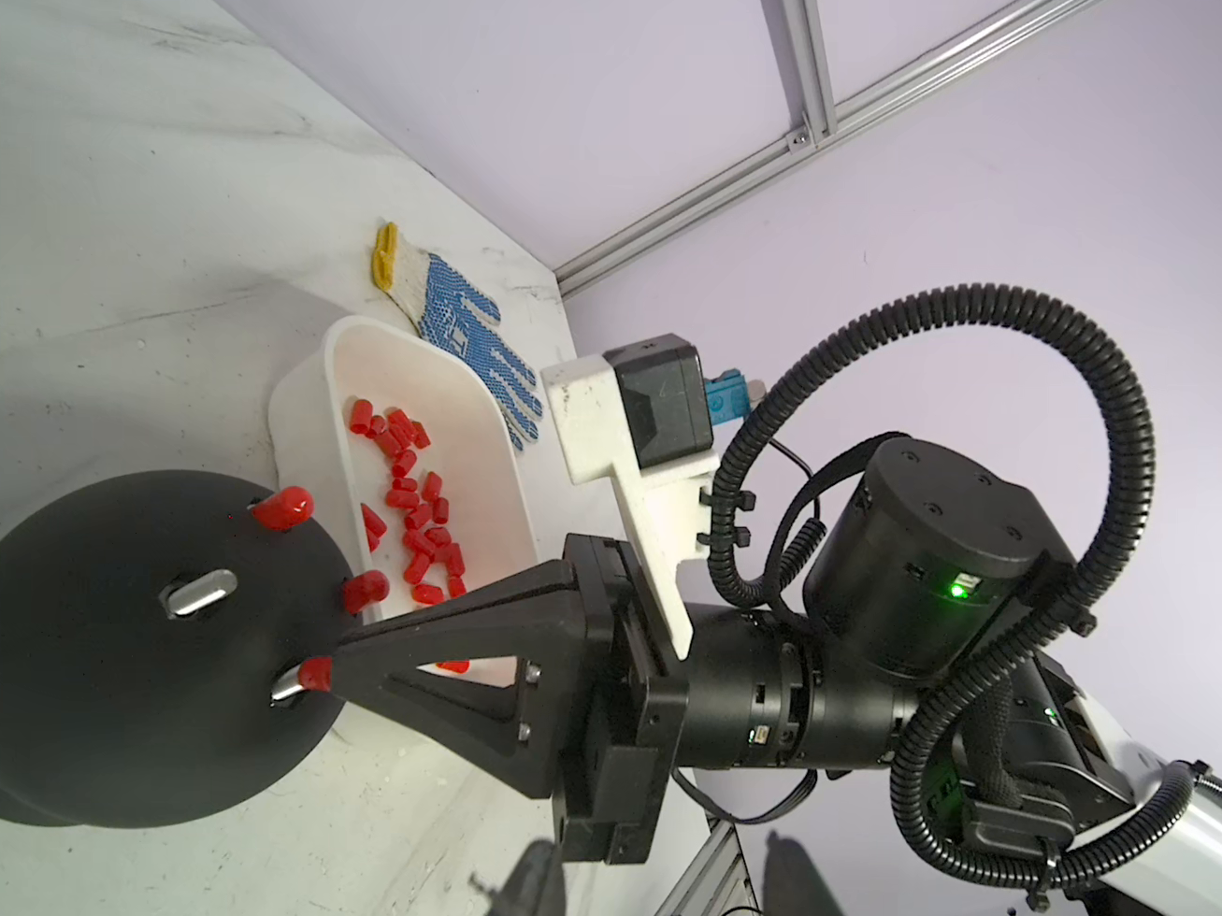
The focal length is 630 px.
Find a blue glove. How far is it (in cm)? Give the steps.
Position in the image: (461, 313)
Opposite edges: (427, 279), (540, 419)
Size in the image = sqrt((540 - 427)^2 + (419 - 279)^2) = 180 px
Real size: about 16.9 cm
Depth = focal length * real size / size in the image = 630 * 16.9 / 180 = 59.1 cm
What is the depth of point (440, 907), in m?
0.373
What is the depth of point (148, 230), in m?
0.341
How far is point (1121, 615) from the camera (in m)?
0.672
